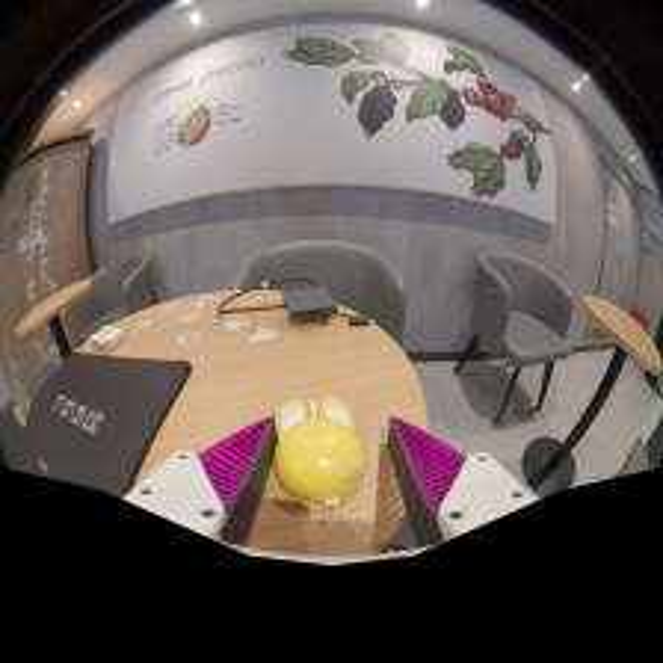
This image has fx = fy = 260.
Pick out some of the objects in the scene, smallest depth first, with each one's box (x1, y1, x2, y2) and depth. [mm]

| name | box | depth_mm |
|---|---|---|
| white sticker | [178, 332, 198, 346] | 331 |
| white sticker | [249, 329, 275, 343] | 344 |
| white sticker | [222, 317, 249, 332] | 374 |
| gray chair | [234, 240, 405, 343] | 1083 |
| gray chair | [453, 252, 574, 426] | 1253 |

